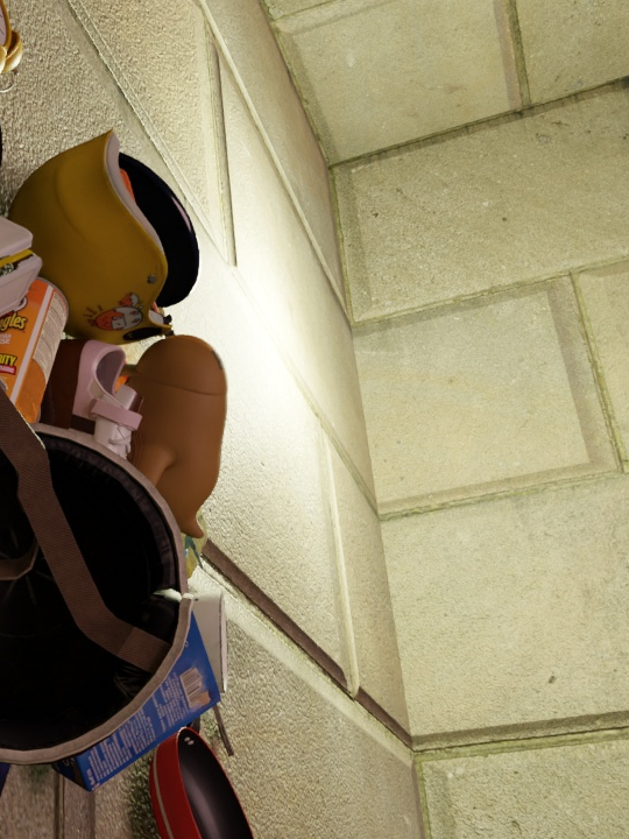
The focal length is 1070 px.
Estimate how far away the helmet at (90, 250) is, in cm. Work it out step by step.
Edges: (54, 156), (132, 343)
Actual size: about 21.0 cm
Size in pixels = sqrt((132 - 54)^2 + (343 - 156)^2) = 203 px
Distance from the camera = focal length * actual size / size in pixels = 1070 * 21.0 / 203 = 110.7 cm
